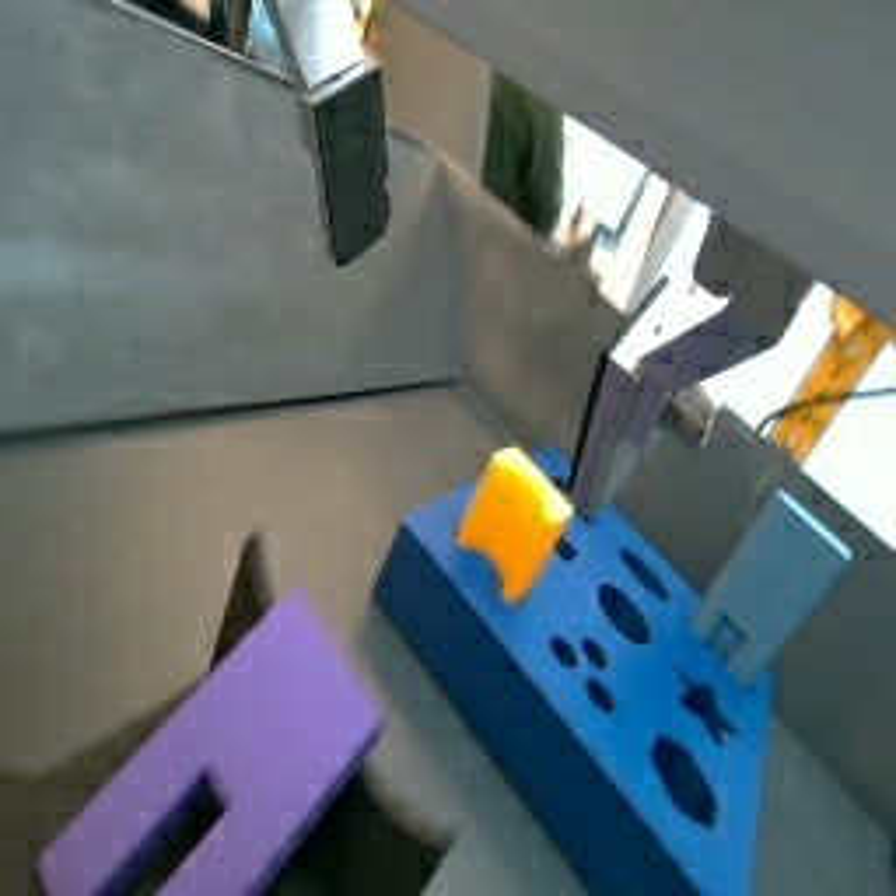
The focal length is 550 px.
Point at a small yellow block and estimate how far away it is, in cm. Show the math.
Position in the image: (516, 519)
Edge pixels: (475, 503), (551, 546)
Apparent size = √((551 - 475)² + (546 - 503)²) = 87 px
Physical size ≈ 5.0 cm
Distance = focal length × physical size / apparent size = 550 × 5.0 / 87 = 31.6 cm
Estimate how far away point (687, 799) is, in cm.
31.5
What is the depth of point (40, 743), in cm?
21.2
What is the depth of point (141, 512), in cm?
30.6
